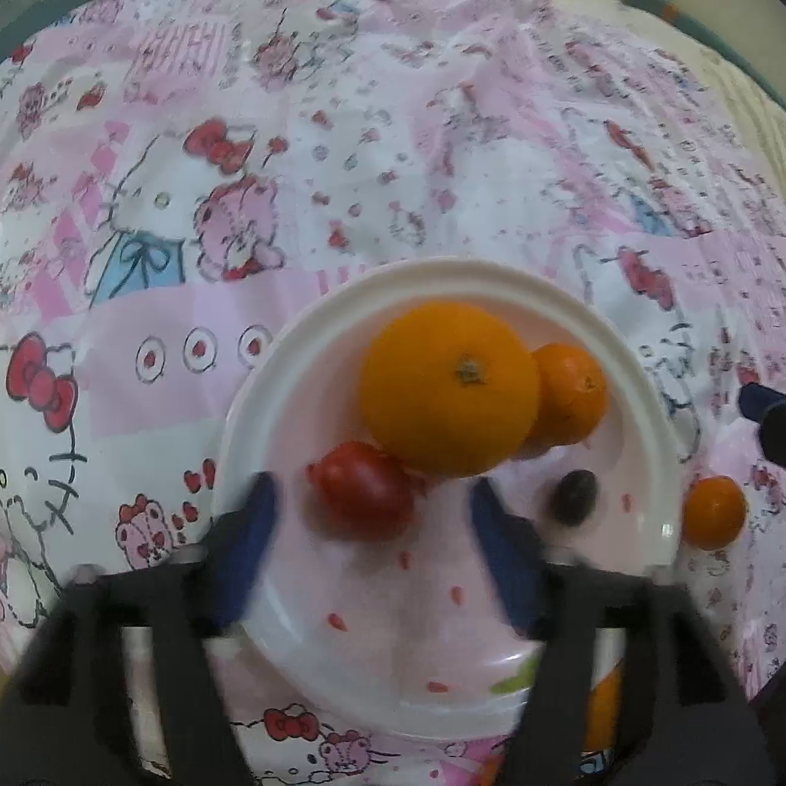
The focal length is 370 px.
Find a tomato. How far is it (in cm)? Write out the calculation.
Location: (368, 491)
Opposite edges: (331, 511), (403, 470)
Size in pixels = sqrt((403 - 331)**2 + (511 - 470)**2) = 83 px
True size ~ 2.8 cm
Depth = focal length * true size / size in pixels = 370 * 2.8 / 83 = 12.5 cm
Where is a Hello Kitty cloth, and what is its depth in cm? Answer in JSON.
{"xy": [166, 174], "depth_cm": 15.9}
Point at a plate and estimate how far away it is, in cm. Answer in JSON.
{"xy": [395, 636], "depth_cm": 12.0}
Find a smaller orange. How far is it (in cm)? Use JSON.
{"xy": [574, 404], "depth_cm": 12.8}
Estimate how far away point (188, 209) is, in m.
0.15
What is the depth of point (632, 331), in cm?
16.8
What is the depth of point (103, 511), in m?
0.11
